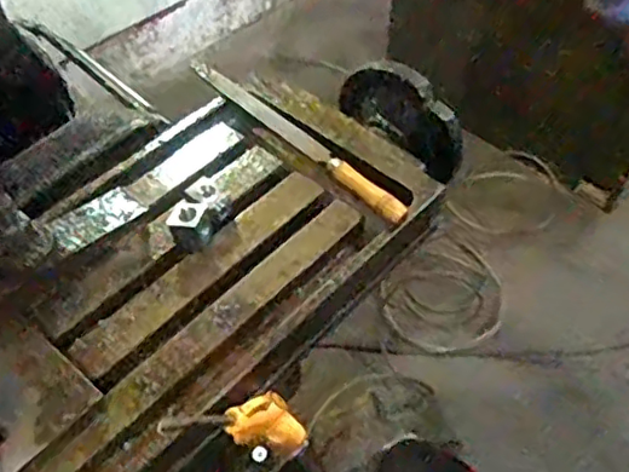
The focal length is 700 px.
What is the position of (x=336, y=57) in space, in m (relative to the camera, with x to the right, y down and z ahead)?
(0.081, -0.645, 2.514)

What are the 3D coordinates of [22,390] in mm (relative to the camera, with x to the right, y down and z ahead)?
(-202, 107, 475)

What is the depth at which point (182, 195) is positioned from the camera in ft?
1.87

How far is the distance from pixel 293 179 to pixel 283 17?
6.162 feet

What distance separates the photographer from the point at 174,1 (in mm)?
2009

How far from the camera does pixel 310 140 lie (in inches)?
25.38

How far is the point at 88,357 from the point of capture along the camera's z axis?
0.50m

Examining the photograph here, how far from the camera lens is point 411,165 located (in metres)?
0.64

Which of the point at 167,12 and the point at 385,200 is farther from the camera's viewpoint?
the point at 167,12

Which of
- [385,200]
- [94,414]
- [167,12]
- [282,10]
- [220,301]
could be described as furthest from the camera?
[282,10]

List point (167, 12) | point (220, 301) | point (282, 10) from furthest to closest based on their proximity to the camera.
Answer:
point (282, 10), point (167, 12), point (220, 301)

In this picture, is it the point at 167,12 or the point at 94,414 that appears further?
the point at 167,12

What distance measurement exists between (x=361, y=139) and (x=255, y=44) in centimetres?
176.0

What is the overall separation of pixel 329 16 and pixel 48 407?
219.1cm

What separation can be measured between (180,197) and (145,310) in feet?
0.32

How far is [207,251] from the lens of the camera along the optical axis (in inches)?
22.50

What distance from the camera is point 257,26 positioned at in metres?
2.31

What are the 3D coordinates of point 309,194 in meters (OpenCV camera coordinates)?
(-0.005, -0.037, 0.608)

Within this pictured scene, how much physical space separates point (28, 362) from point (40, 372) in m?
0.01

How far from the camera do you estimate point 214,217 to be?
57.3cm

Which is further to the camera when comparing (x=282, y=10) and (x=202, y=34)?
(x=282, y=10)

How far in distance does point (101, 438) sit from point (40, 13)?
1.52 meters

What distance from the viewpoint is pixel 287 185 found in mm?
612
